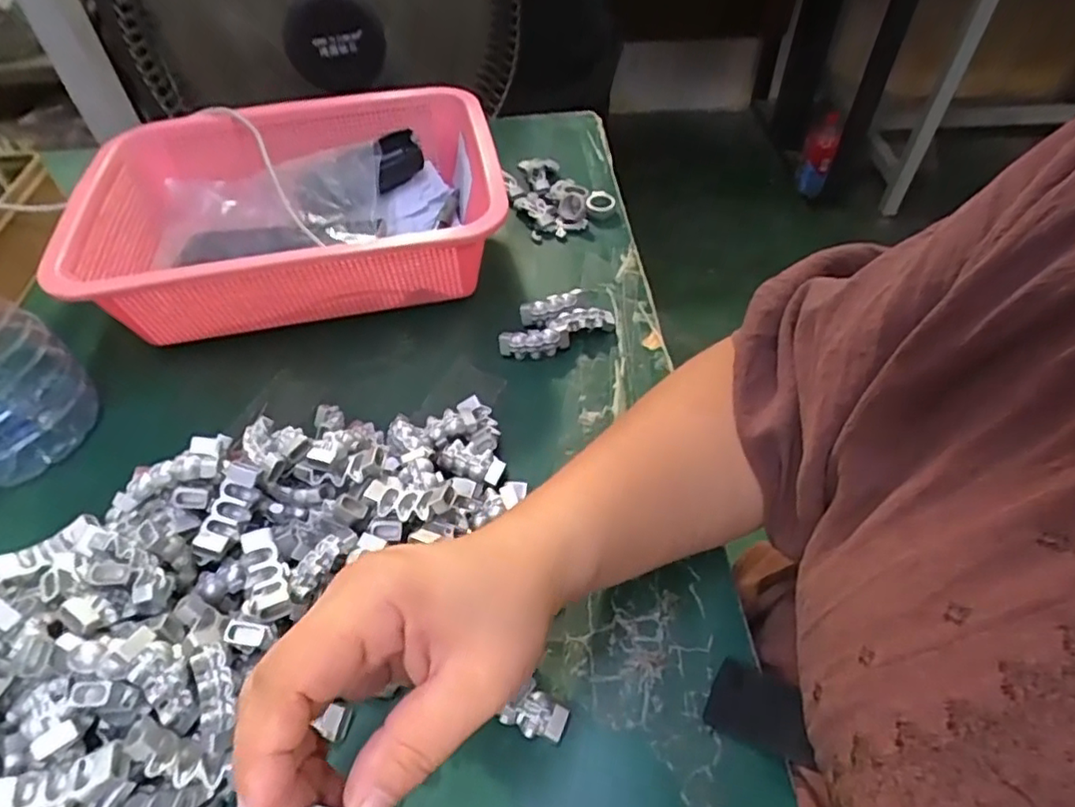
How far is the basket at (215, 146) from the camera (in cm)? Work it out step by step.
Opposite edges: (38, 267), (507, 193)
Real size ≈ 36.9 cm
Size in the image = √((507 − 38)² + (267 − 193)²) = 475 px
Focal length ≈ 630 px
Depth = focal length × real size / size in the image = 630 × 36.9 / 475 = 48.9 cm
